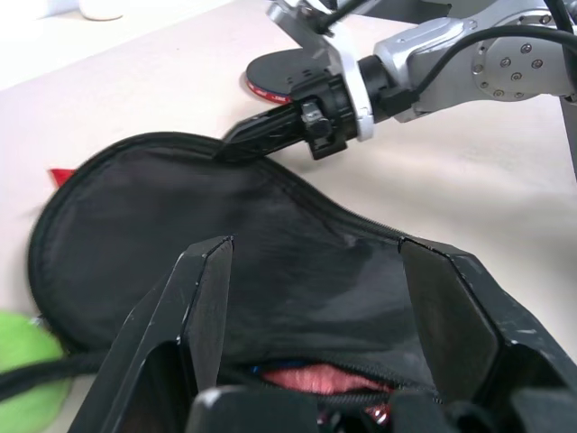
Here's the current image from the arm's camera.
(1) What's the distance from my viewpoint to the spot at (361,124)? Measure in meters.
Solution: The depth is 0.255m.
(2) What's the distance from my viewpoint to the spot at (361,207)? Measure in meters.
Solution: The depth is 0.293m.
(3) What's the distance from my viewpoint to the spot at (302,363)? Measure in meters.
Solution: The depth is 0.198m.
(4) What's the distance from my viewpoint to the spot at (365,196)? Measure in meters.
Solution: The depth is 0.303m.
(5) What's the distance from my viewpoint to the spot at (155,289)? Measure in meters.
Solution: The depth is 0.070m.
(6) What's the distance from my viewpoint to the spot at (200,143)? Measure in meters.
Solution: The depth is 0.302m.
